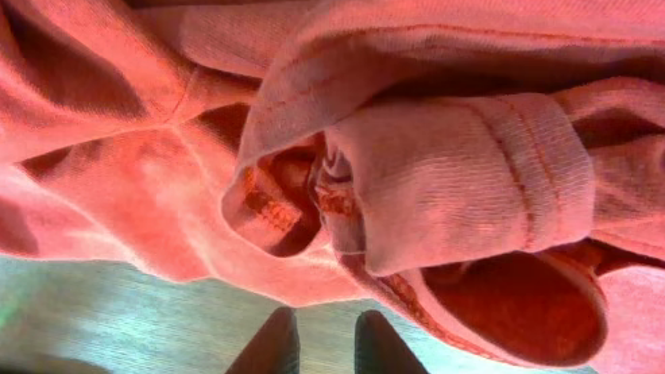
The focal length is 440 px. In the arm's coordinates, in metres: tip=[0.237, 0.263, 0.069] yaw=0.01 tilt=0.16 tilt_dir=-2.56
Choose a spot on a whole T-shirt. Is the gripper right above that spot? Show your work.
Whole T-shirt: pixel (417, 118)
Where the gripper would land: (355, 162)
Error right in the image ≈ 0.016 m
Error up in the image ≈ 0.044 m
Image right, in the arm's axes = (cos(yaw), sin(yaw)) = (cos(0.01), sin(0.01)) = (1.000, 0.010)
Image up, in the arm's axes = (-sin(yaw), cos(yaw)) = (-0.010, 1.000)
Move = error right × image right + error up × image up = 0.016 × (1.000, 0.010) + 0.044 × (-0.010, 1.000) = (0.016, 0.044) m
Goal = tip + move = (0.237, 0.263) + (0.016, 0.044) = (0.253, 0.307) m
Length of the move = √(0.016² + 0.044²) = 0.047 m
Lined up (within 0.02 m)? 0.047 ≥ 0.02, so no
